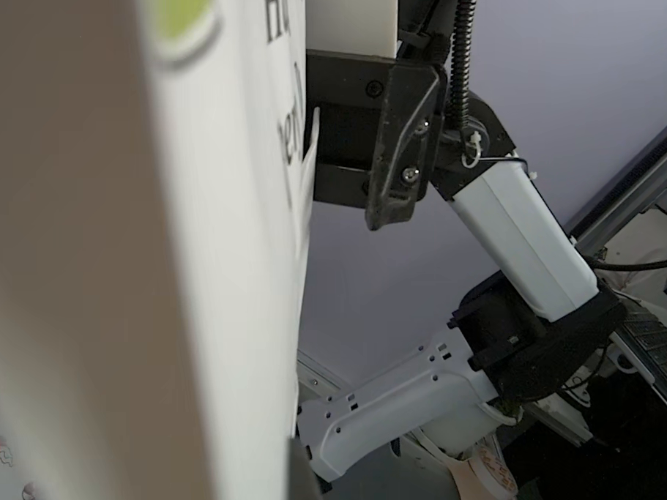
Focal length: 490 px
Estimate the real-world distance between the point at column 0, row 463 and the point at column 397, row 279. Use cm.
57.8cm

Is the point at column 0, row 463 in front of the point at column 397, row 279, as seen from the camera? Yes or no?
yes

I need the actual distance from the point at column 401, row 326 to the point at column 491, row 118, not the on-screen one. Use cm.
57.3cm

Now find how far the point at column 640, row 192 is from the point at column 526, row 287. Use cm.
39.3cm

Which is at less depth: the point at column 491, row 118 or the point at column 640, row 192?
the point at column 491, row 118

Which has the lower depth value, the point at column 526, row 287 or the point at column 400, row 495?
the point at column 526, row 287

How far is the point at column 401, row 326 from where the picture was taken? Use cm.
86.5cm

